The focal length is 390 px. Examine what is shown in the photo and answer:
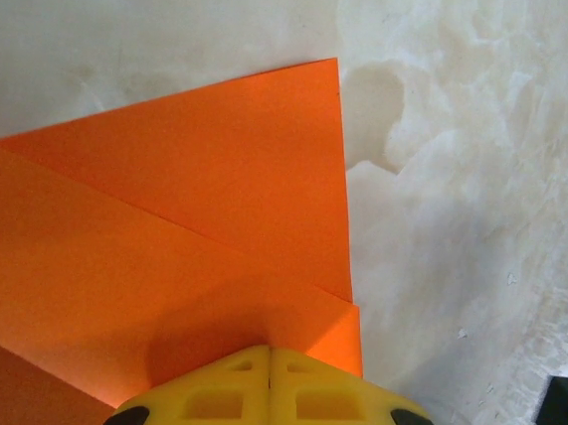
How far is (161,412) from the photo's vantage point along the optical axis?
0.061 m

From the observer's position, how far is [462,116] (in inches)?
5.19

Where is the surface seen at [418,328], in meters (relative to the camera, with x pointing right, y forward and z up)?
(0.050, 0.147, -0.043)

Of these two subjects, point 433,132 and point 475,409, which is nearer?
point 433,132

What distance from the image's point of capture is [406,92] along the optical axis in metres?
0.108

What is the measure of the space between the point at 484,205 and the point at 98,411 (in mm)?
155

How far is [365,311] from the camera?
0.391ft

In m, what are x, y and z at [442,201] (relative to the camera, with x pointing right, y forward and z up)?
(0.054, 0.136, 0.004)

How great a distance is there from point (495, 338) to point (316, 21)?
0.205 m

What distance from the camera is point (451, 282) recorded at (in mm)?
157

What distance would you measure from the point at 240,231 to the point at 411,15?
73 mm

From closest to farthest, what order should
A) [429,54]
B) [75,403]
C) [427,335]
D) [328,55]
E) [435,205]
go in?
1. [75,403]
2. [328,55]
3. [429,54]
4. [435,205]
5. [427,335]

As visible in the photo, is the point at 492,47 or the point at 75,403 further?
the point at 492,47

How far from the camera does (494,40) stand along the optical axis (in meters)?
0.135

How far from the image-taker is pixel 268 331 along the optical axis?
0.086 metres

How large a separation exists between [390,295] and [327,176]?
0.057 m

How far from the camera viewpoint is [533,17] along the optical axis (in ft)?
0.495

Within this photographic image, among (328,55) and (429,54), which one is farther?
(429,54)

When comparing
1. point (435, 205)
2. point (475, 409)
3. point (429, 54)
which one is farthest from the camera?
point (475, 409)

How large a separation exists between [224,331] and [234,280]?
0.036ft

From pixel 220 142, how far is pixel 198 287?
2.7 centimetres

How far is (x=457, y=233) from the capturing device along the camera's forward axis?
0.150 m

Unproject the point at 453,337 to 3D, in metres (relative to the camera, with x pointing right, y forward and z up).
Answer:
(0.074, 0.173, -0.055)
